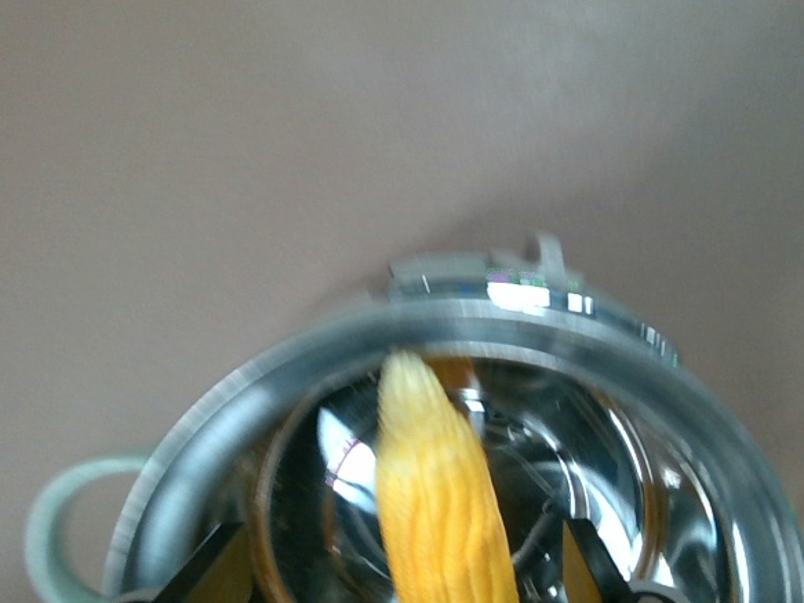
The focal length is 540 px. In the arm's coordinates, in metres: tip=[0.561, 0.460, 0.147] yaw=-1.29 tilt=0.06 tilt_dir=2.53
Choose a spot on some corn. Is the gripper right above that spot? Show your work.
Corn: pixel (441, 525)
Spot straight below the gripper: (410, 521)
Error right in the image ≈ 0.010 m
Error up in the image ≈ -0.002 m
Image right, in the arm's axes = (cos(yaw), sin(yaw)) = (cos(-1.29), sin(-1.29)) = (0.277, -0.961)
Image up, in the arm's axes = (-sin(yaw), cos(yaw)) = (0.961, 0.277)
Move = error right × image right + error up × image up = 0.010 × (0.277, -0.961) + (-0.002) × (0.961, 0.277) = (0.001, -0.010) m
Target = tip + move = (0.561, 0.460) + (0.001, -0.010) = (0.562, 0.450) m
Length of the move = √(0.001² + (-0.010)²) = 0.010 m
Lined up (within 0.02 m)? 0.010 < 0.02, so yes
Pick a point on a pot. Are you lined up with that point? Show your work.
Pot: pixel (207, 414)
Spot straight below the gripper: (410, 521)
Error right in the image ≈ -0.057 m
Error up in the image ≈ 0.037 m
Image right, in the arm's axes = (cos(yaw), sin(yaw)) = (cos(-1.29), sin(-1.29)) = (0.277, -0.961)
Image up, in the arm's axes = (-sin(yaw), cos(yaw)) = (0.961, 0.277)
Move = error right × image right + error up × image up = -0.057 × (0.277, -0.961) + 0.037 × (0.961, 0.277) = (0.020, 0.065) m
Target = tip + move = (0.561, 0.460) + (0.020, 0.065) = (0.581, 0.525) m
Length of the move = √(0.020² + 0.065²) = 0.068 m
Lined up (within 0.02 m)? 0.068 ≥ 0.02, so no
